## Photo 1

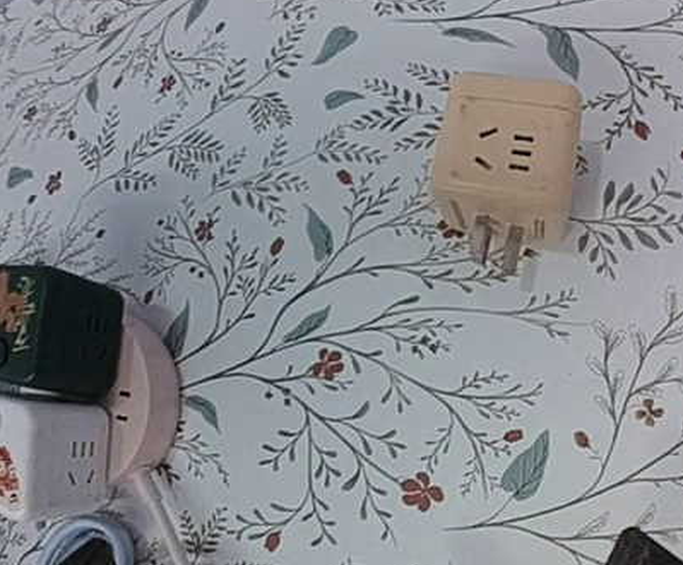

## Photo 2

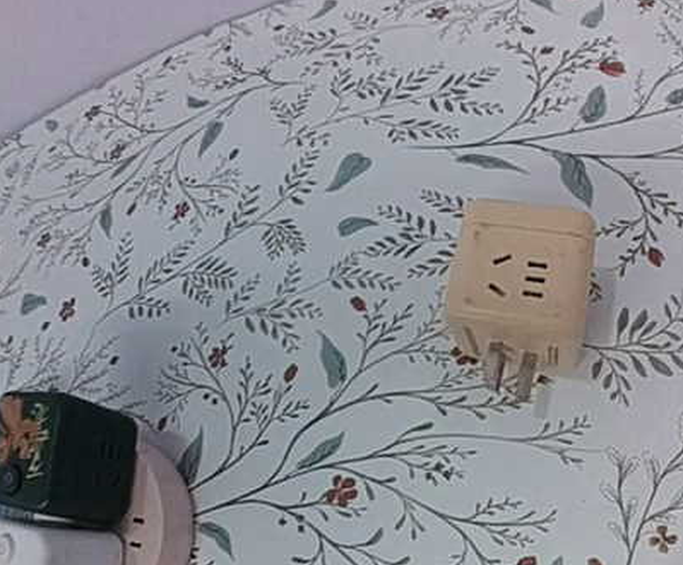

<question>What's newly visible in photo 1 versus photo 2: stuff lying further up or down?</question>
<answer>Down.</answer>
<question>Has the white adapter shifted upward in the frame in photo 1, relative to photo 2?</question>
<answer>Yes.</answer>
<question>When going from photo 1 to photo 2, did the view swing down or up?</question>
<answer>Up.</answer>
